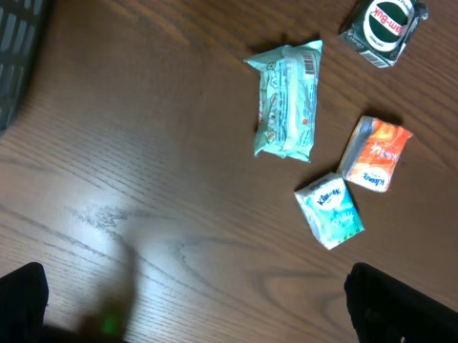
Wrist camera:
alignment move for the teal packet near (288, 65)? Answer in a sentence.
The move is 91 millimetres right and 34 millimetres up.
